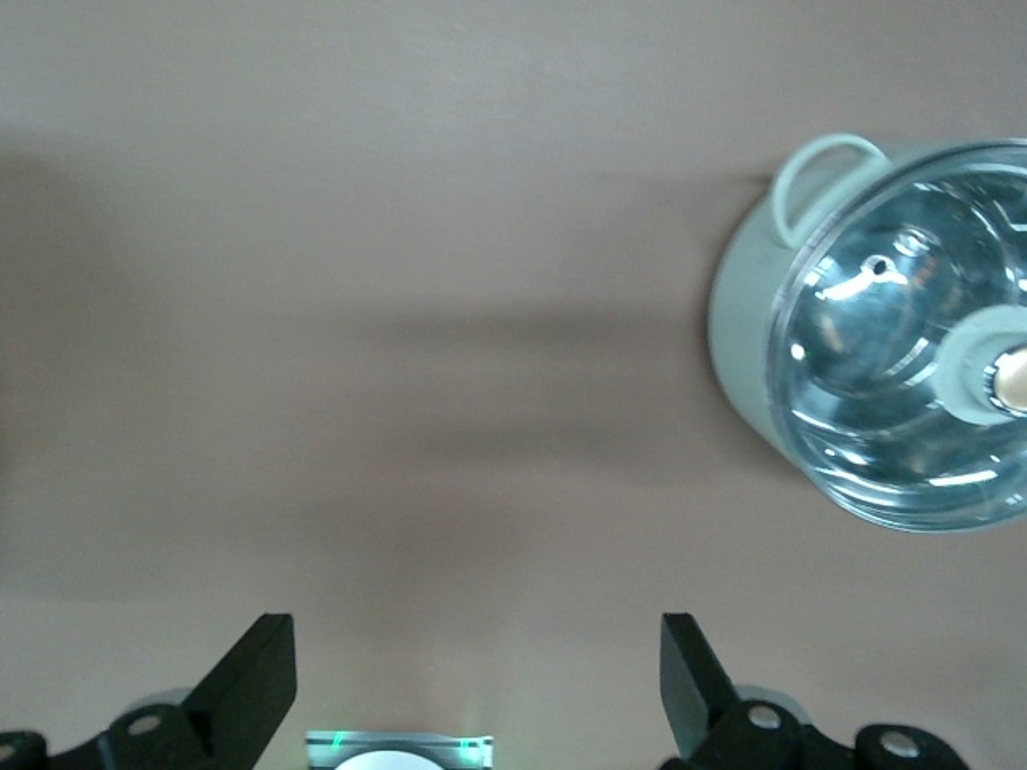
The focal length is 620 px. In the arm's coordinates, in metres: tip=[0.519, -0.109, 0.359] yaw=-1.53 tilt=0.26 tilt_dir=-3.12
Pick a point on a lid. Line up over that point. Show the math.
Lid: at (896, 368)
Where the gripper would land: (506, 315)
Error right in the image: about 0.291 m
Error up in the image: about -0.031 m
Image right, in the arm's axes = (cos(yaw), sin(yaw)) = (cos(-1.53), sin(-1.53)) = (0.041, -0.999)
Image up, in the arm's axes = (-sin(yaw), cos(yaw)) = (0.999, 0.041)
Move = error right * image right + error up * image up = 0.291 * (0.041, -0.999) + (-0.031) * (0.999, 0.041) = (-0.019, -0.292) m
New position = tip + move = (0.519, -0.109) + (-0.019, -0.292) = (0.500, -0.401) m
Length of the move = sqrt((-0.019)^2 + (-0.292)^2) = 0.293 m
Already lined up (within 0.02 m)? 0.293 >= 0.02, so no
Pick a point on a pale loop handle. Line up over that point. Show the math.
Pale loop handle: at (872, 161)
Where the gripper would land: (506, 315)
Error right in the image: about 0.221 m
Error up in the image: about 0.115 m
Image right, in the arm's axes = (cos(yaw), sin(yaw)) = (cos(-1.53), sin(-1.53)) = (0.041, -0.999)
Image up, in the arm's axes = (-sin(yaw), cos(yaw)) = (0.999, 0.041)
Move = error right * image right + error up * image up = 0.221 * (0.041, -0.999) + 0.115 * (0.999, 0.041) = (0.124, -0.216) m
New position = tip + move = (0.519, -0.109) + (0.124, -0.216) = (0.643, -0.325) m
Length of the move = sqrt(0.124^2 + (-0.216)^2) = 0.249 m
Already lined up (within 0.02 m)? 0.249 >= 0.02, so no
